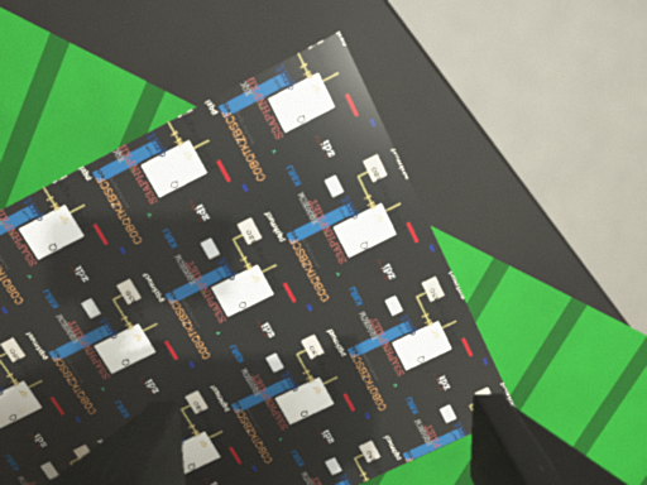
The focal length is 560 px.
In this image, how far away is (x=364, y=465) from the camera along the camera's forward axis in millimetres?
224

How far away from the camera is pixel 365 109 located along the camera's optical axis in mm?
194

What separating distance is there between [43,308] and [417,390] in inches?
5.69

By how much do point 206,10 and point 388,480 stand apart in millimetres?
209

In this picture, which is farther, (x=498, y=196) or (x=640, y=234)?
(x=640, y=234)

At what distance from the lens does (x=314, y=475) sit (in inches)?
8.86

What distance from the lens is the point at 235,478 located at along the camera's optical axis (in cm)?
22.4

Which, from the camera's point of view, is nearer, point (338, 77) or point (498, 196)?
point (338, 77)

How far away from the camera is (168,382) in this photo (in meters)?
0.214

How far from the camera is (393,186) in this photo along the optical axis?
0.200 metres

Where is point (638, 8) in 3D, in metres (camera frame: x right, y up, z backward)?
(0.557, 0.414, -0.988)

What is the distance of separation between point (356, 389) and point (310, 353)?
24mm

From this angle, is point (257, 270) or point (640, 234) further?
point (640, 234)

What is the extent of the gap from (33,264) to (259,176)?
89 mm

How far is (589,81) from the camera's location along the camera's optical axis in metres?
1.014

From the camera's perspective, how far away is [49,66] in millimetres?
207

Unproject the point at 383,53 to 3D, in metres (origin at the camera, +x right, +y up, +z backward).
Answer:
(0.022, 0.071, -0.209)
